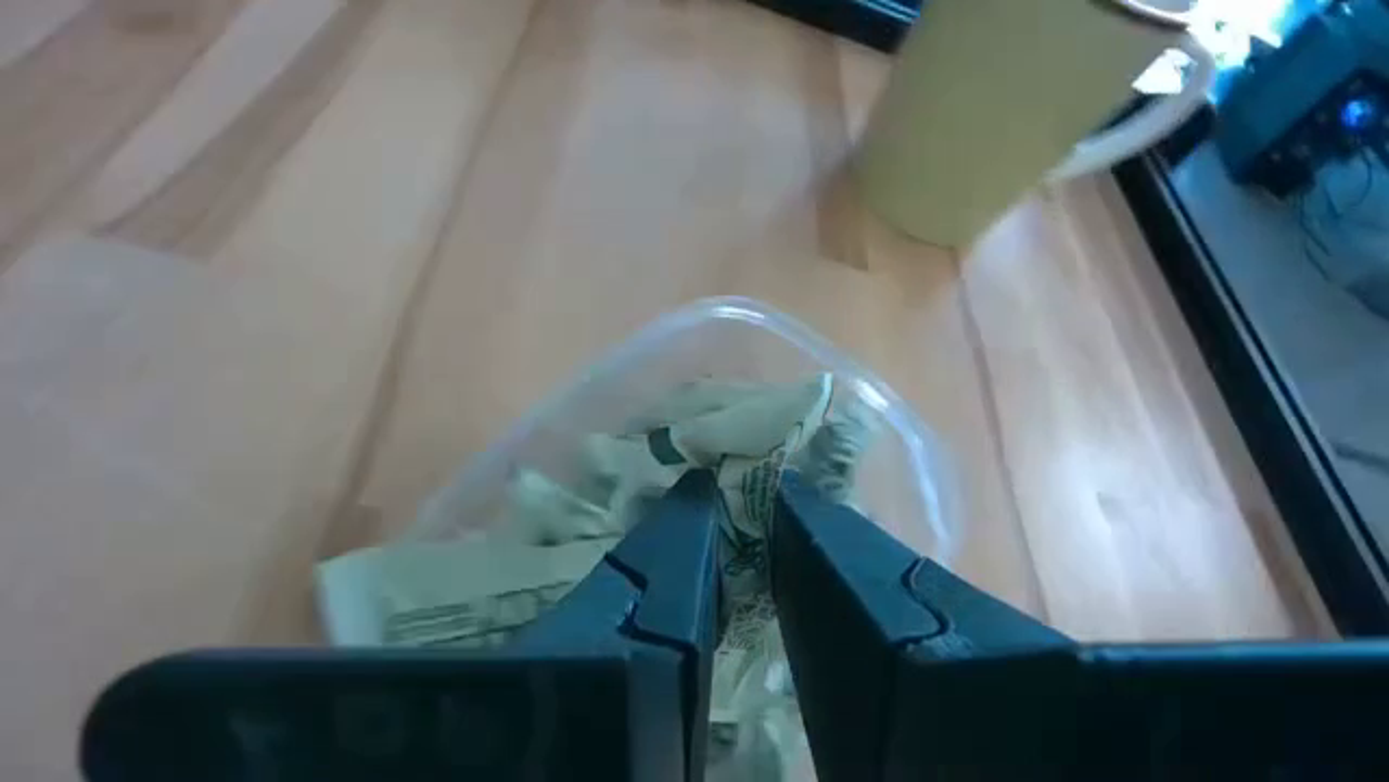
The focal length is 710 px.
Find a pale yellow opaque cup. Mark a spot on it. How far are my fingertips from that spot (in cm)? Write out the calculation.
Where the fingertips would meet: pixel (759, 509), depth ≈ 10.9 cm
Pale yellow opaque cup: pixel (1014, 72), depth ≈ 25.8 cm
Ahead = object depth − fingertip depth = 25.8 − 10.9 = 14.9 cm
Right of the fingertips ≈ 10.8 cm
Down from the fingertips ≈ -13.4 cm
Straight-line distance = √(ahead² + right² + down²) = √(14.9² + 10.8² + (-13.4)²) = 22.8 cm
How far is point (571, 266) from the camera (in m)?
0.248
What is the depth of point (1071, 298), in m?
0.335
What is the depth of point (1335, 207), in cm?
260.8
